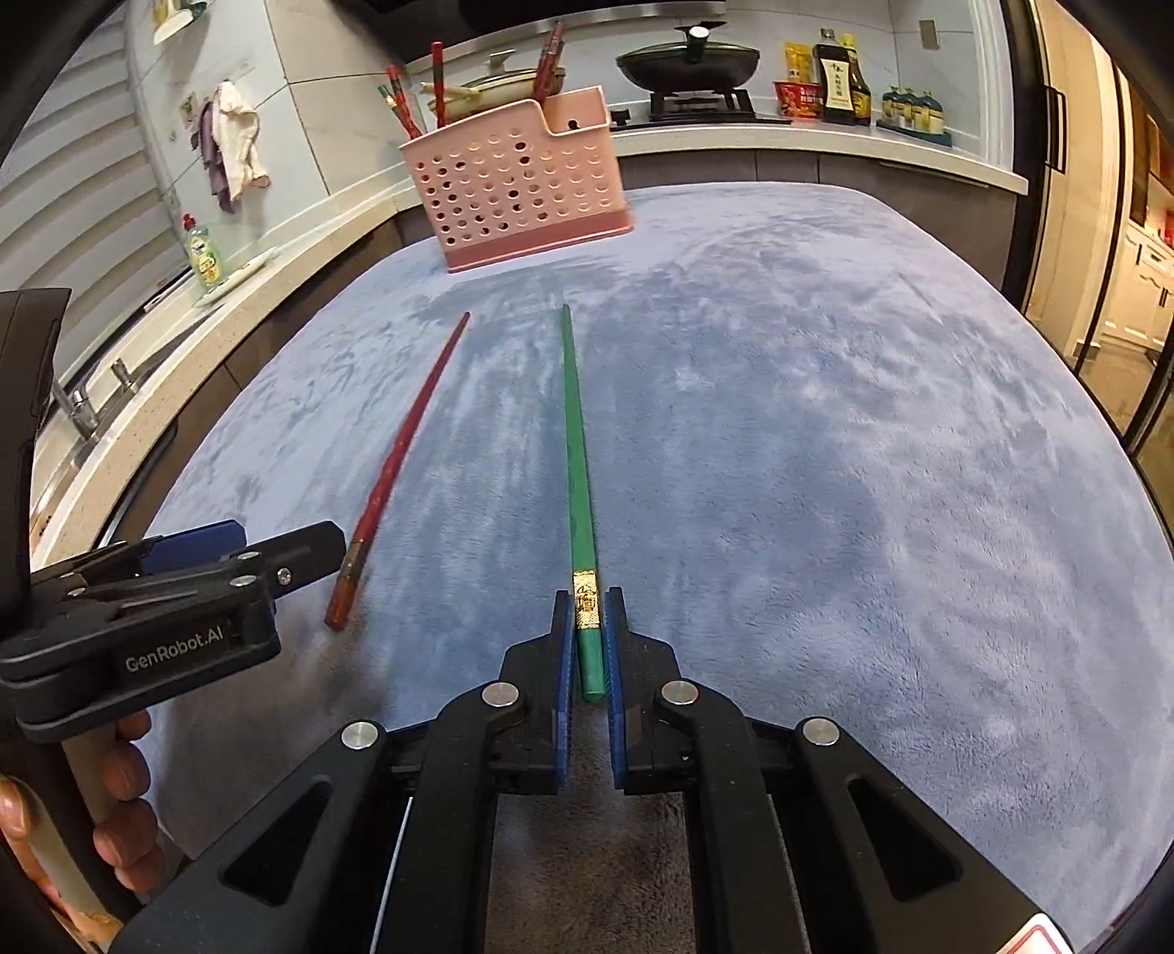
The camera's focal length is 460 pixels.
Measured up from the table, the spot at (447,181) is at 0.091 m.
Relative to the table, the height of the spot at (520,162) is 0.087 m.
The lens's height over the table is 0.123 m.
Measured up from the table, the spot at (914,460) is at 0.000 m.
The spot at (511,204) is 0.051 m above the table.
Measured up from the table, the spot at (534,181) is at 0.067 m.
